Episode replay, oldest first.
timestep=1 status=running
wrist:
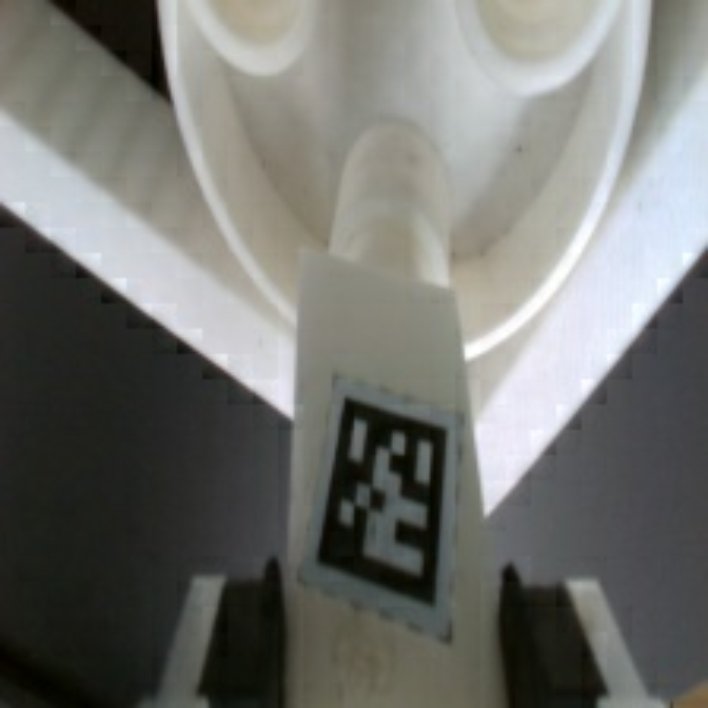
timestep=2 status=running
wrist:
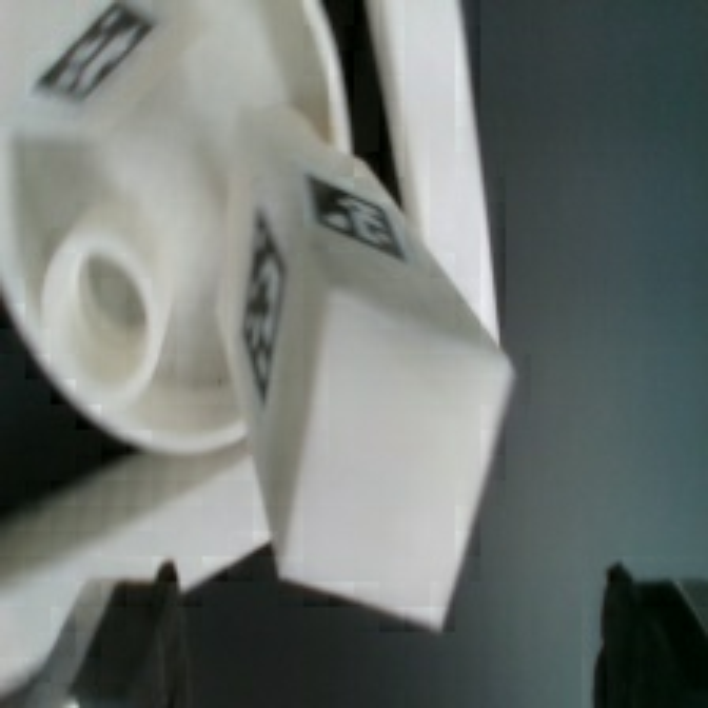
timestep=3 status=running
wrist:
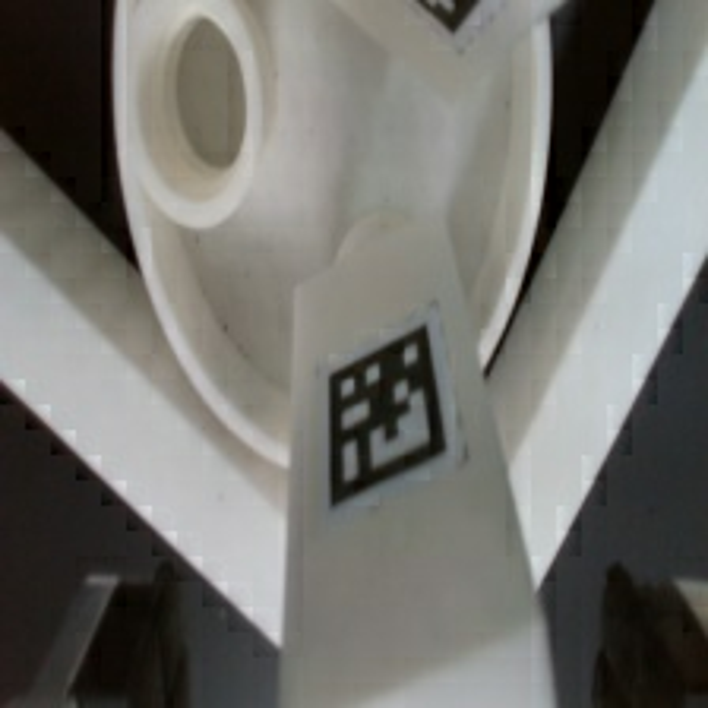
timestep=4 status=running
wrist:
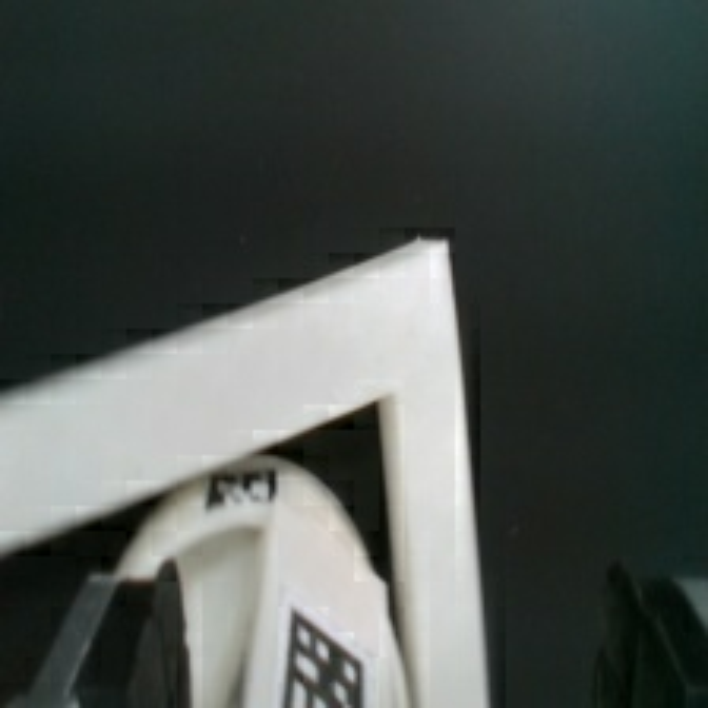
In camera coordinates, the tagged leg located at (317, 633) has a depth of 118 millimetres.
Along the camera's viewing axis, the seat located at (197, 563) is 153 millimetres out.
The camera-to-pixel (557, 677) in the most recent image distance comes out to 196 millimetres.
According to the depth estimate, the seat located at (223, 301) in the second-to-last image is 143 millimetres from the camera.
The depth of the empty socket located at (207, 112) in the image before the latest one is 137 millimetres.
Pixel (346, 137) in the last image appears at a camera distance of 165 millimetres.
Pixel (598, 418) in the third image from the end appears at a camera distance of 223 millimetres.
